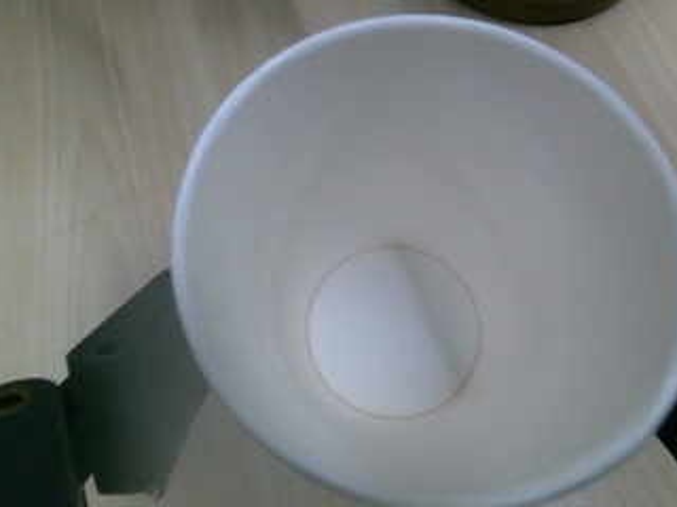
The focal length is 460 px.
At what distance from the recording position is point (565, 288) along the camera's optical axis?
8.8 centimetres

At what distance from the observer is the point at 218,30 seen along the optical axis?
0.204 metres

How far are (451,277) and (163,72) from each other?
0.476 ft

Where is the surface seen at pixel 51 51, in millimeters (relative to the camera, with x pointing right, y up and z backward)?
(-122, 87, -202)

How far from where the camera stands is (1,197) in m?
0.177

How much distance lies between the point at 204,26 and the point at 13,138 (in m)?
0.089

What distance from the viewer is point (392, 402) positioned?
0.146m

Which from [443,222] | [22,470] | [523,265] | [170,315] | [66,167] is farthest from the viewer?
[66,167]

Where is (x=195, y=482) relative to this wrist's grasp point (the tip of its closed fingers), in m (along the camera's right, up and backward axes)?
(-0.058, -0.063, -0.028)

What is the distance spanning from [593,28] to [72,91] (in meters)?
0.224

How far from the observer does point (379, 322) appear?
0.155 meters

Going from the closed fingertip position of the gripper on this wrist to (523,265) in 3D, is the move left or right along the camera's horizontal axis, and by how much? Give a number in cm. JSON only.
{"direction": "right", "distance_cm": 2.7}

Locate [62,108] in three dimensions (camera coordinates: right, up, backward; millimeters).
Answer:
(-111, 59, -191)

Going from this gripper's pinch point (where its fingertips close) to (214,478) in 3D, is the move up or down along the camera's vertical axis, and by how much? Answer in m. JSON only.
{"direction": "down", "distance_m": 0.062}

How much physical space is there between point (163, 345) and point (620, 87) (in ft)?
0.661

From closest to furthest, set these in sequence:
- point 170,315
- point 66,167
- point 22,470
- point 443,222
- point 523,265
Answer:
point 22,470, point 170,315, point 523,265, point 443,222, point 66,167

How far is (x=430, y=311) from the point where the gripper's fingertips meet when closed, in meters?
0.049

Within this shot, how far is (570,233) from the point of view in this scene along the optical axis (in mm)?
86

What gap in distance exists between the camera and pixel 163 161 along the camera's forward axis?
0.180 m

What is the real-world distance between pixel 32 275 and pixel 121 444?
12.6cm

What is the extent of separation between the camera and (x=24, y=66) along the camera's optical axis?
0.200 metres

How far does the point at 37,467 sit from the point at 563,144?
9.0 cm

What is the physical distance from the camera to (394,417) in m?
0.144

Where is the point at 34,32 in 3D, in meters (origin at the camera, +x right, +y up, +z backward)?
(-0.132, 0.097, -0.207)

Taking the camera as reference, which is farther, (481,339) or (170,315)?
(481,339)

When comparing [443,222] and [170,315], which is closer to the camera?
[170,315]
